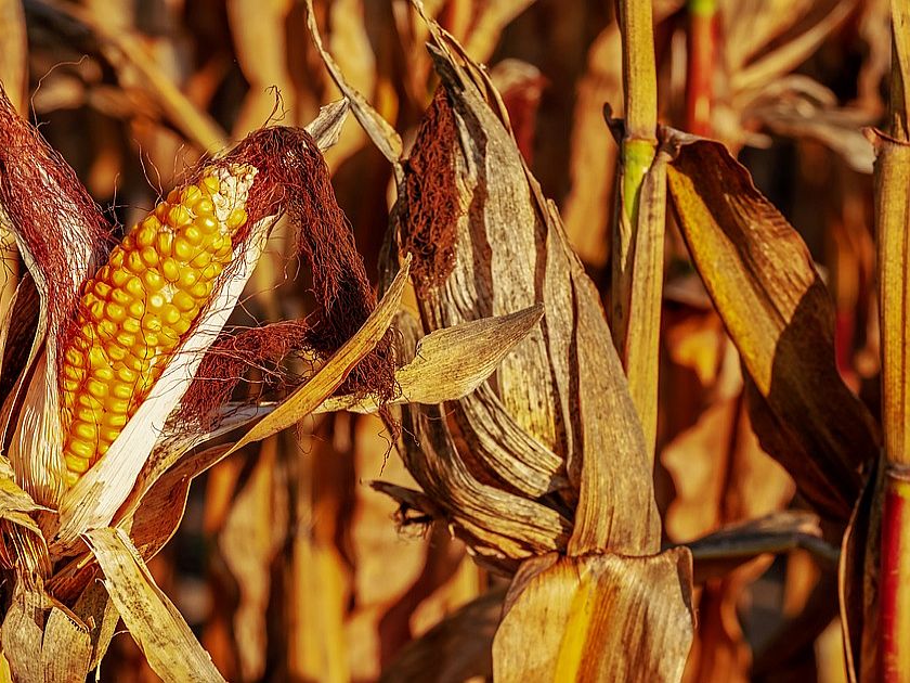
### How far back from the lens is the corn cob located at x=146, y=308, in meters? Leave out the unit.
0.75

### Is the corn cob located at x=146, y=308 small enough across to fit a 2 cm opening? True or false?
False

